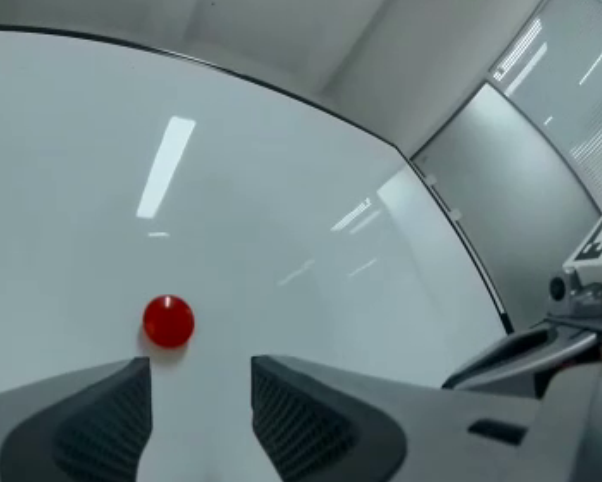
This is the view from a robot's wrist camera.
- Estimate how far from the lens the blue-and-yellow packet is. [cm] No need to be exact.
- I can't answer that: there isn't a blue-and-yellow packet in the photo.
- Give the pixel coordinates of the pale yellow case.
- I don't see any pale yellow case in this image.
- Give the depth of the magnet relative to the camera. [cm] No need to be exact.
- Around 12 centimeters.
